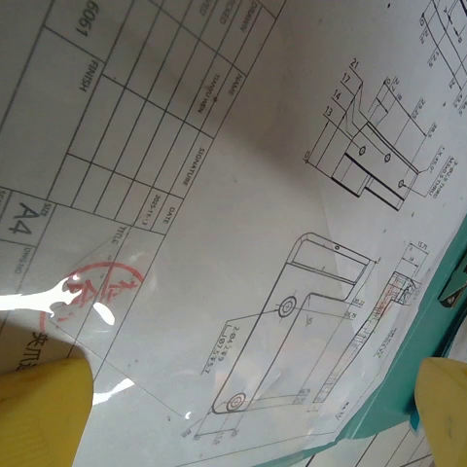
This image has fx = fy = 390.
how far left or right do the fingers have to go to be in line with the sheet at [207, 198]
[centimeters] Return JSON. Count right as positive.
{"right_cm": -1.1}

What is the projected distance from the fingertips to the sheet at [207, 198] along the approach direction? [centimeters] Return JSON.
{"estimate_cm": 1.7}

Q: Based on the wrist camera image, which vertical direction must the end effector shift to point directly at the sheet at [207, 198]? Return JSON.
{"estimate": "up"}

